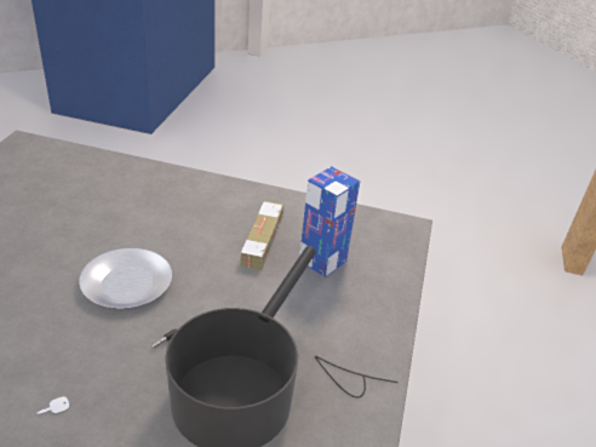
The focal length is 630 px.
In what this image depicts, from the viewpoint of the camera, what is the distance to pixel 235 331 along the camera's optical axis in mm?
1056

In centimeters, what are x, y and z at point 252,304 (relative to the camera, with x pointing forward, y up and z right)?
(120.0, -15.7, -8.7)

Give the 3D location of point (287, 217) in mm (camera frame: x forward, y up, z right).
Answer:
(1434, 12, -23)

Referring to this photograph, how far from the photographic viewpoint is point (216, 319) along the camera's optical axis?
1.03m

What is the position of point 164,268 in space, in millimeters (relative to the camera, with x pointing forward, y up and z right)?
(1239, -90, -263)

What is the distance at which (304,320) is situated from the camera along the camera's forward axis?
46.35 inches

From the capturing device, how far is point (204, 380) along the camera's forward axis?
3.416 ft

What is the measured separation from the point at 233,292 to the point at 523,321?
132.9 centimetres

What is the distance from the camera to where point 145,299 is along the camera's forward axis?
1.17m

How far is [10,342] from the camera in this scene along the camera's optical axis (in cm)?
108.0

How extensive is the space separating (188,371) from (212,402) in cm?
7.7

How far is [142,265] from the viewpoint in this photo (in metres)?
1.25

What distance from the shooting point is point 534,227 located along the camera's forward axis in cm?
262.9

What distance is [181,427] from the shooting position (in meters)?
0.95
